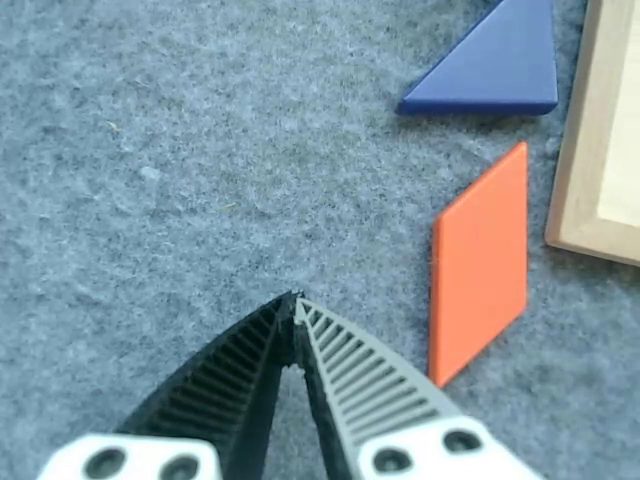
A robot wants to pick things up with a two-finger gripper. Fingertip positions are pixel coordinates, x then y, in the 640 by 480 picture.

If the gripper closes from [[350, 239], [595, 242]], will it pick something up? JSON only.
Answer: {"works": false, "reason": "blocked"}

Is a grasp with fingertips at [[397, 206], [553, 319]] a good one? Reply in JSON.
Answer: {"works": true}

